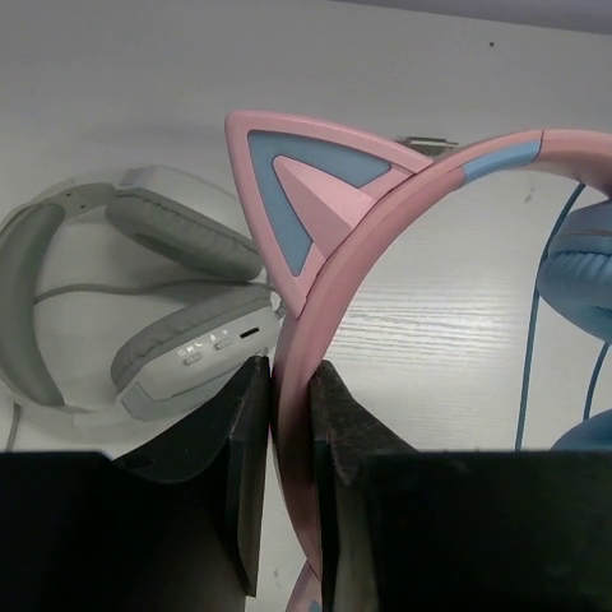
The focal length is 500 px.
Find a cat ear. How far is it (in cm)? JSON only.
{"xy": [310, 175], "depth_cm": 12.1}
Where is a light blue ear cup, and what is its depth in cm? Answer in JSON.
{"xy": [604, 270], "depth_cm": 14.4}
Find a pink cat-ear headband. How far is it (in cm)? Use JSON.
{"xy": [329, 191], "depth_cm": 12.2}
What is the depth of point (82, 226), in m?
0.397
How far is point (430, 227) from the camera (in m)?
0.434
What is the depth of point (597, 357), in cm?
42.4
